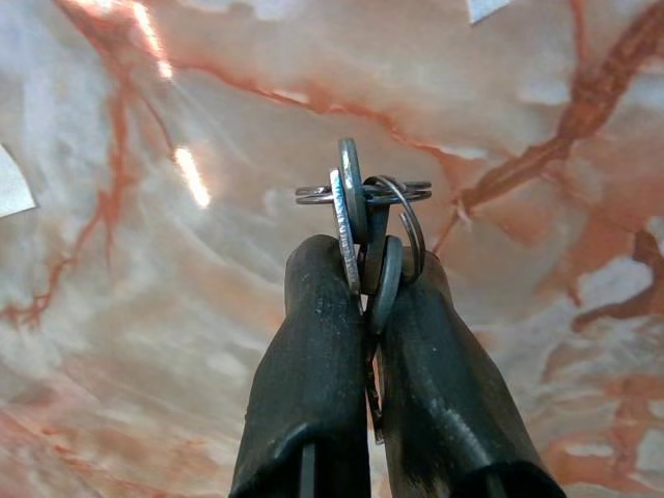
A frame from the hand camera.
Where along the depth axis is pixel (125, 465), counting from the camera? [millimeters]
335 millimetres
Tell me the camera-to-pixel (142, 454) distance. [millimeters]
320 millimetres
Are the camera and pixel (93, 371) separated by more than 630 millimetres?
No
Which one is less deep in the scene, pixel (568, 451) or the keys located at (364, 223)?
The keys located at (364, 223)
